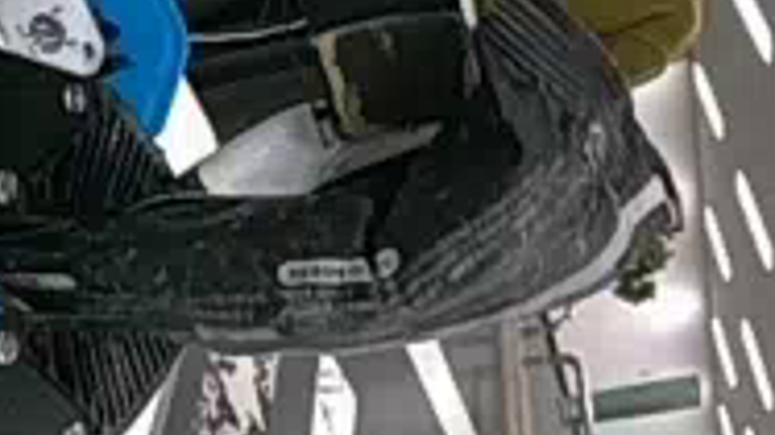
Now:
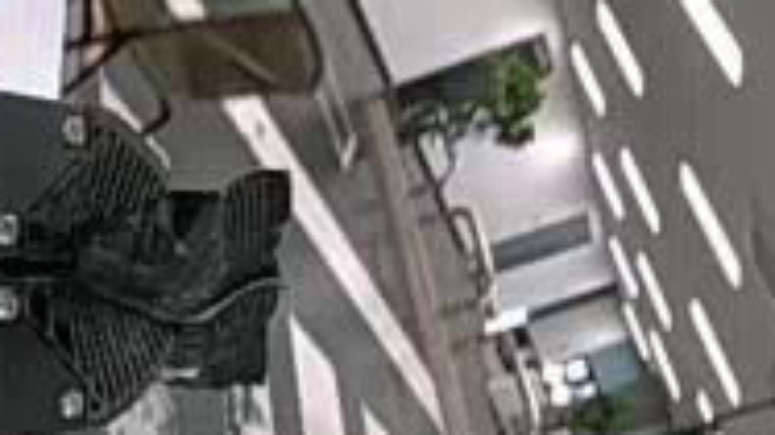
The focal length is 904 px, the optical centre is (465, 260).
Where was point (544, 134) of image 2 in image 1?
[666, 292]
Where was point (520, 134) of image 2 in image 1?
[640, 289]
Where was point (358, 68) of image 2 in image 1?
hidden
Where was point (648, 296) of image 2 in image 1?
out of view
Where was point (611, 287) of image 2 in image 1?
out of view
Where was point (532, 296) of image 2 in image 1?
out of view
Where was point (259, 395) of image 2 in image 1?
out of view
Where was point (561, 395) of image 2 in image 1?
out of view
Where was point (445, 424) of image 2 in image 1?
out of view
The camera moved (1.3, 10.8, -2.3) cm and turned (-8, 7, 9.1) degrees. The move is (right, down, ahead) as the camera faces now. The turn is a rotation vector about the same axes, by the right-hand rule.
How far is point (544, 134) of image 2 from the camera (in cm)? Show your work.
Same point in image 1: (666, 292)
Lens distortion: small
With the camera's turn undone = (666, 292) rotated by (8, -7, -9.1) degrees = (546, 143)
Shift in y = 143 - 134 = 9 px, too small to triangulate
Depth by eye ≈ 806.9 cm
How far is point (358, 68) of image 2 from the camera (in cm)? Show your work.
Same point in image 1: hidden, so can't triangulate
Depth by eye ≈ 779.8 cm
